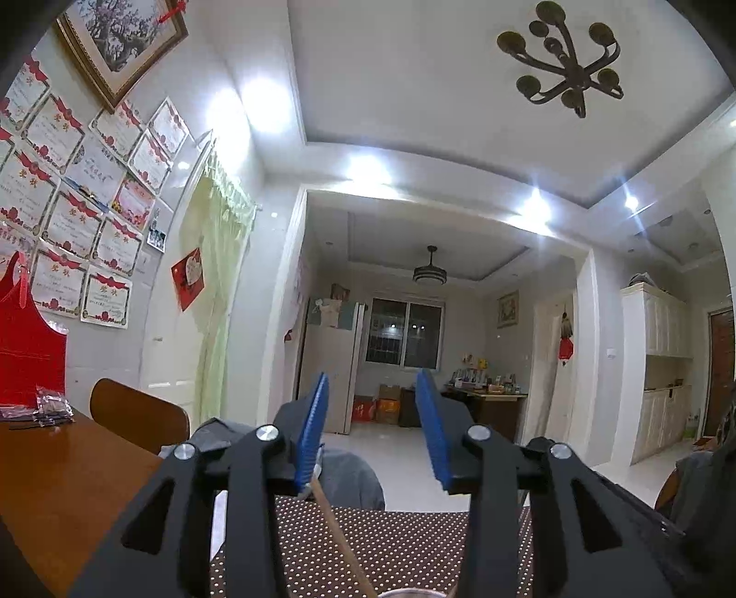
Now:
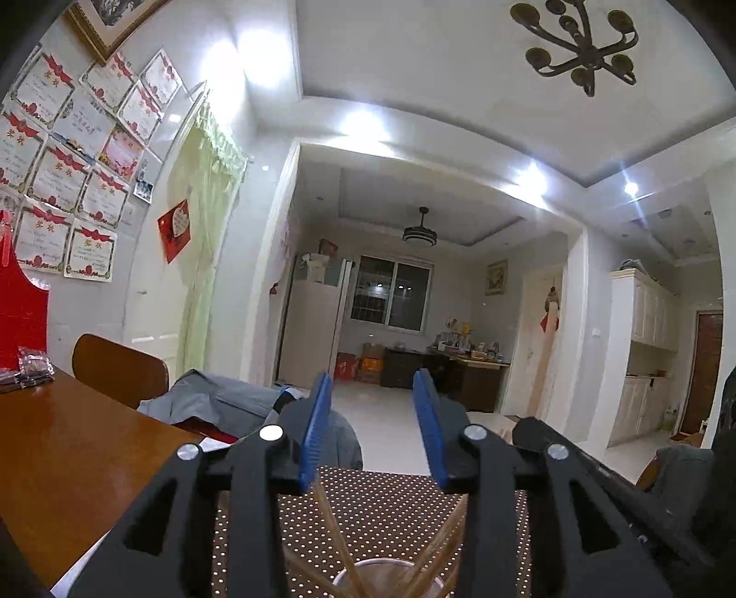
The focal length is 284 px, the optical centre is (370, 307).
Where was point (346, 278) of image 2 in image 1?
[360, 321]
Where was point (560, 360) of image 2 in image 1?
[577, 385]
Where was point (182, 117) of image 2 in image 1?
[191, 165]
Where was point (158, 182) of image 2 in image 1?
[170, 231]
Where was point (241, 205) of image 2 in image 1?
[252, 253]
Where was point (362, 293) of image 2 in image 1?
[376, 335]
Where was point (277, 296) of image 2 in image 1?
[291, 342]
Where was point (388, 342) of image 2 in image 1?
[405, 382]
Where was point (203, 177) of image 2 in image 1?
[213, 226]
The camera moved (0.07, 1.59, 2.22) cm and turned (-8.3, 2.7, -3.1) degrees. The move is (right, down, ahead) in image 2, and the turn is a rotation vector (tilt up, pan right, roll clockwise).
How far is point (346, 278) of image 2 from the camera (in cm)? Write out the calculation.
In image 1: (360, 321)
Lens distortion: small
With the camera's turn undone = (360, 321) rotated by (8.3, -2.7, 3.1) degrees = (347, 279)
Disparity in x = 347 − 346 = 1 px, too small to triangulate
Depth ≈ 356.9 cm
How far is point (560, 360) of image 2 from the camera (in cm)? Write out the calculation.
In image 1: (577, 385)
Lens distortion: too large to triangulate
Depth ≈ 255.6 cm
